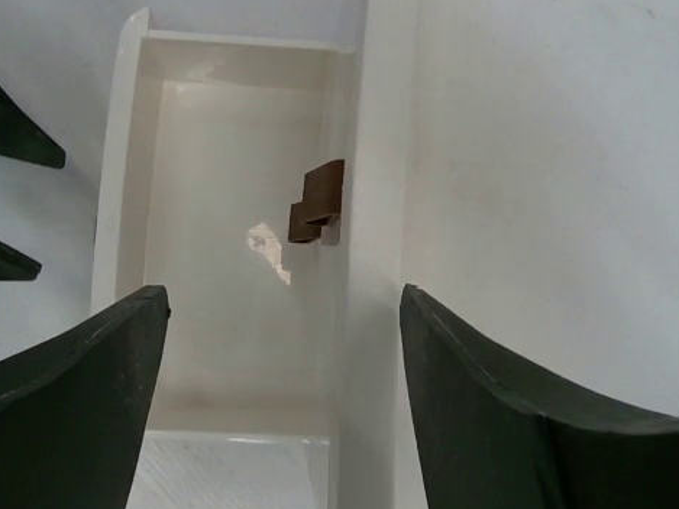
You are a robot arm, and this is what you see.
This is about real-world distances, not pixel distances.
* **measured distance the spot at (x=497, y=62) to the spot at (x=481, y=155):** 3 centimetres.
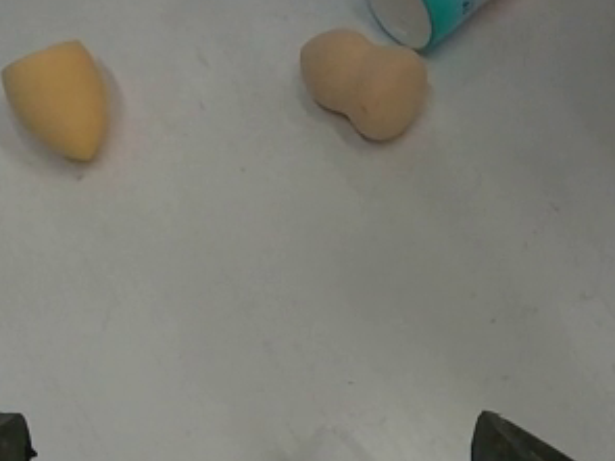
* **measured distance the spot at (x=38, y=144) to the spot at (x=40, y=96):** 3 centimetres.
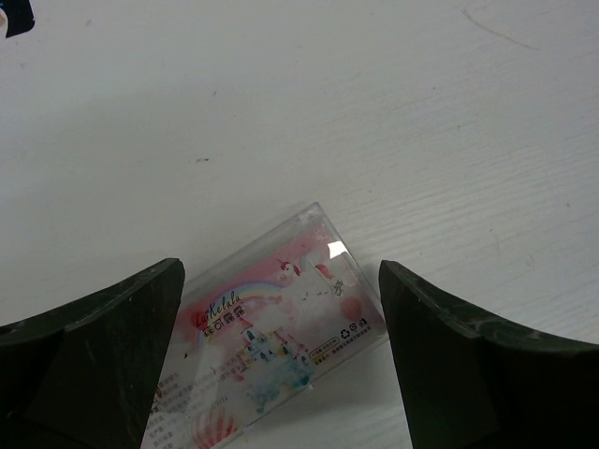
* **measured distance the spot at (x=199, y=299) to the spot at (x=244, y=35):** 13 centimetres.
